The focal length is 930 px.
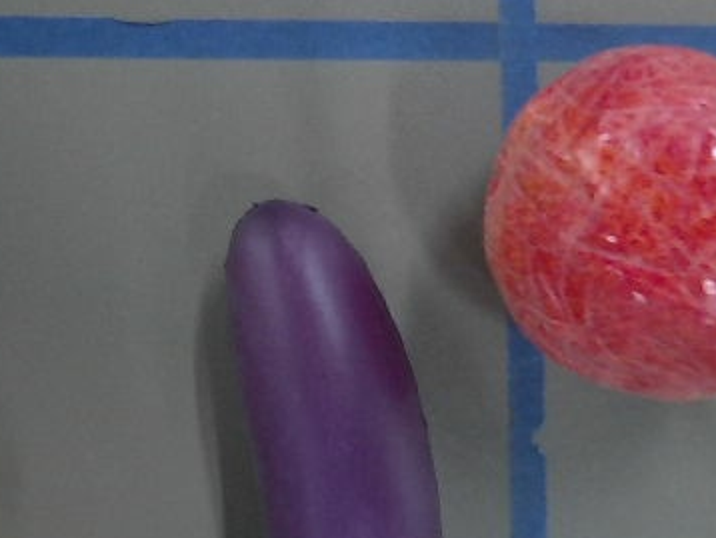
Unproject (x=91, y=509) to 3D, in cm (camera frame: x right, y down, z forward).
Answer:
(-6.7, 6.0, 23.1)

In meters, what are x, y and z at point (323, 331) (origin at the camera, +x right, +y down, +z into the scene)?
(-0.008, 0.014, 0.204)

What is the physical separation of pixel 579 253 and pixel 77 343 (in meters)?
0.126

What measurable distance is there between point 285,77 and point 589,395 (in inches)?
4.51

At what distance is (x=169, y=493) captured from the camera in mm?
233

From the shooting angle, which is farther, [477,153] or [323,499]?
[477,153]

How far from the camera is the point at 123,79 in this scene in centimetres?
23.6

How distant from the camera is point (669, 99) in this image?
0.591 ft

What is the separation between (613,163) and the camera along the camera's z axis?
179 mm

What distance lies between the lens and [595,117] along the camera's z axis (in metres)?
0.184

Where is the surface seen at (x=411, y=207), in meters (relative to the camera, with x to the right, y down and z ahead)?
(0.014, -0.016, 0.241)

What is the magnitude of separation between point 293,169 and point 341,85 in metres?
0.025

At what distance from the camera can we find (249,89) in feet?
0.783

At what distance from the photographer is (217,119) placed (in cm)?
23.8

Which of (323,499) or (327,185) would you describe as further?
(327,185)

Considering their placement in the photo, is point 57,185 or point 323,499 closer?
point 323,499

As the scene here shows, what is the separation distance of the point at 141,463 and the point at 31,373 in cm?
3.5

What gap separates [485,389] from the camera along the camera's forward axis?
0.790 feet

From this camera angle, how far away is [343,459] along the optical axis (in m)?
0.201

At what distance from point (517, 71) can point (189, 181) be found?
90 mm

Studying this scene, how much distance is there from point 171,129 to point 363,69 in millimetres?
51
